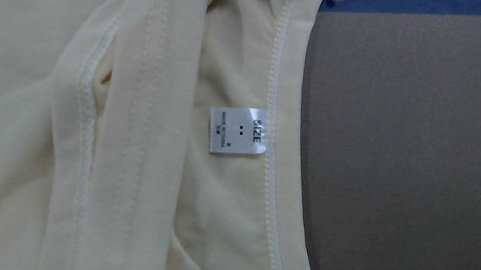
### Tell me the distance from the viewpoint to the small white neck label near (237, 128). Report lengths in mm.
204 mm

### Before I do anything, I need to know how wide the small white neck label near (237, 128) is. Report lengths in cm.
2.4 cm

